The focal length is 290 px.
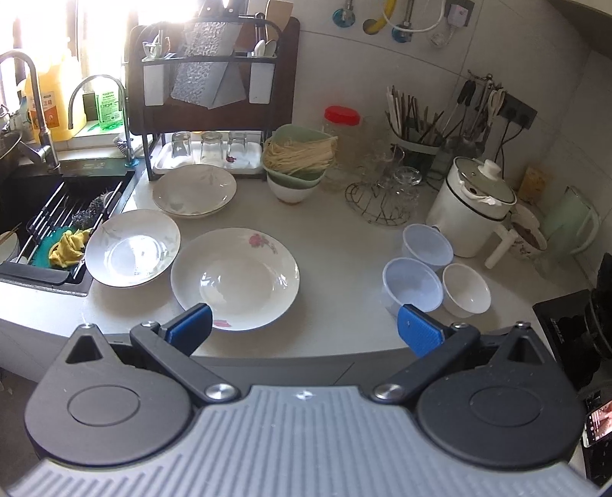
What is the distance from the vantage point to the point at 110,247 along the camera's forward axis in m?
0.44

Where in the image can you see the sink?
(46, 214)

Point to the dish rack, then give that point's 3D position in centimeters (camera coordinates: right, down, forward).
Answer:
(214, 115), at (-20.9, -28.8, 59.3)

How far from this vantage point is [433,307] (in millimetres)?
445

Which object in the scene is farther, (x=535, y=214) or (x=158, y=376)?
(x=535, y=214)

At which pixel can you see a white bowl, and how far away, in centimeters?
[467,289], 52.4 centimeters

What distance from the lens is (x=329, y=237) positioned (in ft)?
1.90

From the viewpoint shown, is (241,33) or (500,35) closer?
(241,33)

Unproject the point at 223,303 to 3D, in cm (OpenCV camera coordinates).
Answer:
(-12.6, 9.6, 42.0)

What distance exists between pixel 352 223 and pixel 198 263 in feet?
1.09

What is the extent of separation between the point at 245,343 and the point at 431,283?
34.1cm

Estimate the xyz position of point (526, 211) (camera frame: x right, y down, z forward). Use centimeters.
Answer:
(74.0, -9.6, 75.1)

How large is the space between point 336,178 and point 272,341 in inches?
16.54

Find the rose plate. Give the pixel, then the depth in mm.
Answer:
[235,277], 458 mm

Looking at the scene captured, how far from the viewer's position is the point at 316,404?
0.06m

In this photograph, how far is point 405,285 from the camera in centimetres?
51.8

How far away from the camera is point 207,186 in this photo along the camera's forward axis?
62.2cm

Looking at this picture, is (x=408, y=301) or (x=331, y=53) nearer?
(x=408, y=301)

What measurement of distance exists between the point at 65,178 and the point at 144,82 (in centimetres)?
39.7

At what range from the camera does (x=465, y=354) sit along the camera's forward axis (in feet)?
0.26

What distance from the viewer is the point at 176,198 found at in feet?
1.89
